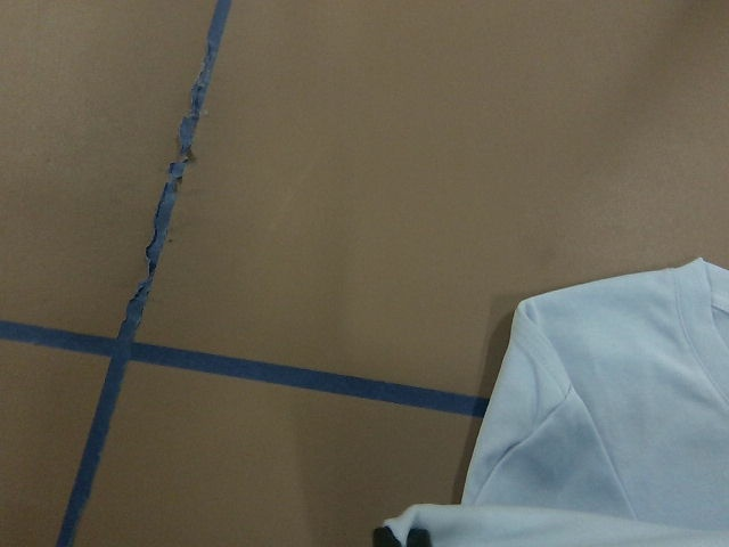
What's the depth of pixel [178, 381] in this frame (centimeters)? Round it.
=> 28 cm
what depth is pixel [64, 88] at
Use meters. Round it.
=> 0.34 m
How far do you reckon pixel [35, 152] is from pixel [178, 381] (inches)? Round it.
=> 7 in
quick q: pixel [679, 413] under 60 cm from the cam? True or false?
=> true
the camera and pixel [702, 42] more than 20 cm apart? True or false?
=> true
